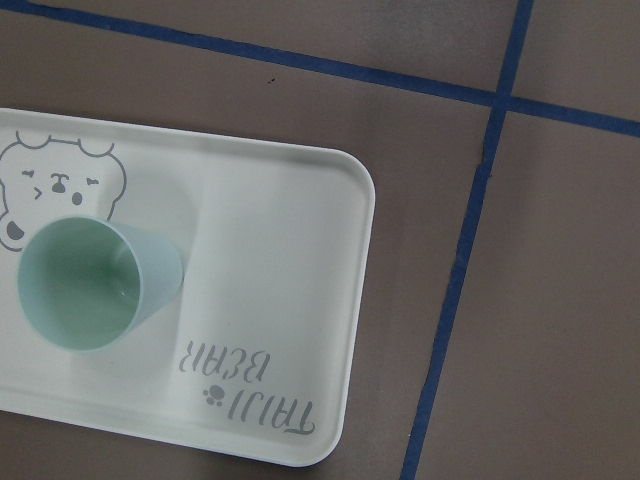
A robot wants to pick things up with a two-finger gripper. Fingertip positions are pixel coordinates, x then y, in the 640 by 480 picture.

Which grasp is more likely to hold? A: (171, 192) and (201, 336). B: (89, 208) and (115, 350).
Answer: B

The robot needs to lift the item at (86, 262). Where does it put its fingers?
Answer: [[91, 208], [117, 349]]

